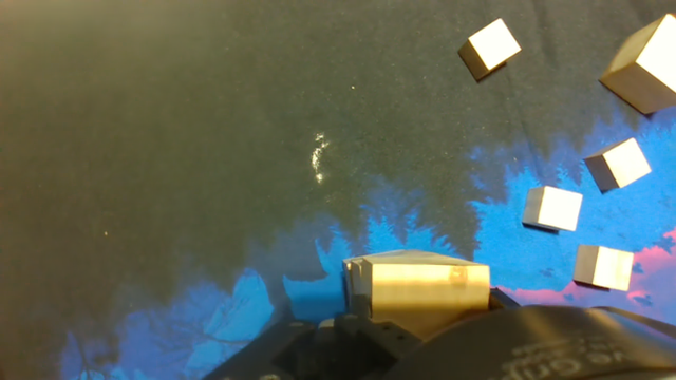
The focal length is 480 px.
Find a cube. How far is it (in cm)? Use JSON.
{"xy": [604, 264], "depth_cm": 37.1}
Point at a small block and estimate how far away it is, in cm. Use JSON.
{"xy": [618, 165], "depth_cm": 37.6}
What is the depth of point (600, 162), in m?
0.384
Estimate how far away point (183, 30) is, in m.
0.389
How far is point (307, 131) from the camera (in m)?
0.390
